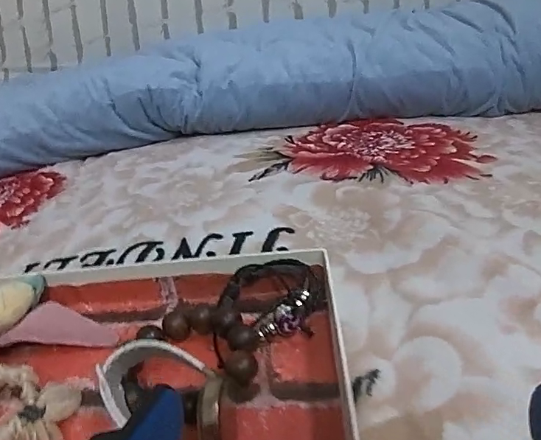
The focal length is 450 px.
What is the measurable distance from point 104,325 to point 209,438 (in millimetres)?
166

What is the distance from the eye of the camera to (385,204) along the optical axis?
404 mm

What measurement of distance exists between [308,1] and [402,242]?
2.839 ft

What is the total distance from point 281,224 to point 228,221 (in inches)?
2.06

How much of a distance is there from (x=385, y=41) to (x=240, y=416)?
64.4 centimetres

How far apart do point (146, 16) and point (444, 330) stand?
1.052m

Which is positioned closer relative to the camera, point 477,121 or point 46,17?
point 477,121

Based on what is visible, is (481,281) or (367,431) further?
(481,281)

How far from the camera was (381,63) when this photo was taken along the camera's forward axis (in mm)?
667

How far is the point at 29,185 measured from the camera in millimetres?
648

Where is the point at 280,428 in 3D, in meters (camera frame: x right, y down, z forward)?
(0.002, 0.109, 0.221)

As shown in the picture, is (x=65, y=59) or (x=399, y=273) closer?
(x=399, y=273)

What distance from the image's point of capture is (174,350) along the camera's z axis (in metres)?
0.223

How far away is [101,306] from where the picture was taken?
0.338 m

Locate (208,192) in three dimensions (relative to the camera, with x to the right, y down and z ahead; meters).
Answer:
(-0.071, -0.031, 0.510)

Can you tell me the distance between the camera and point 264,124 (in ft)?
2.290

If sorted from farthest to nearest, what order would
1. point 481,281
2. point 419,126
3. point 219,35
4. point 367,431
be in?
point 219,35 > point 419,126 > point 481,281 > point 367,431

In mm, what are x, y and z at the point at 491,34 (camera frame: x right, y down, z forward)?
(358, -324, 656)

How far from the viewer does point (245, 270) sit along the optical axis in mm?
321

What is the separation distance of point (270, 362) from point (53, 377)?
0.152 metres

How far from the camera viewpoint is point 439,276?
30.6 cm

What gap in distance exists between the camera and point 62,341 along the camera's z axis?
0.958ft

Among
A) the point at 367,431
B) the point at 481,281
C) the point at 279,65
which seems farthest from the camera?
the point at 279,65
